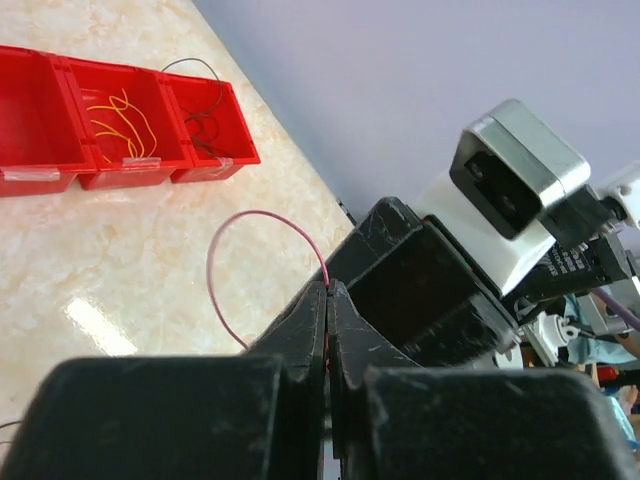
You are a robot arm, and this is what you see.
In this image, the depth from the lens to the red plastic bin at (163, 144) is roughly 0.530 m.
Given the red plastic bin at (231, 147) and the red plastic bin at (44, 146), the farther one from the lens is the red plastic bin at (231, 147).
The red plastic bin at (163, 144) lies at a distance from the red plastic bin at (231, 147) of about 0.115 m.
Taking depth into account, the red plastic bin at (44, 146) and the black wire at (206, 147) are 0.229 m apart.
